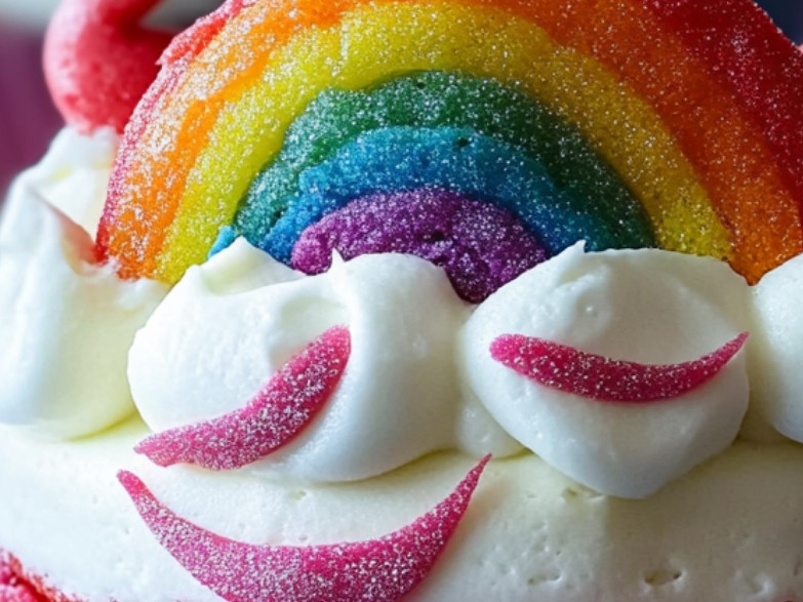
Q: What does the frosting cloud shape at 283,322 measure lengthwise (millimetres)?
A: 20 millimetres
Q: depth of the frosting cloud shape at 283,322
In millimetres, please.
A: 188 millimetres
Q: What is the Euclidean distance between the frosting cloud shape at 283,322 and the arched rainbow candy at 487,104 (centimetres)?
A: 1.9 centimetres
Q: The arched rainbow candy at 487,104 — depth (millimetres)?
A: 192 millimetres
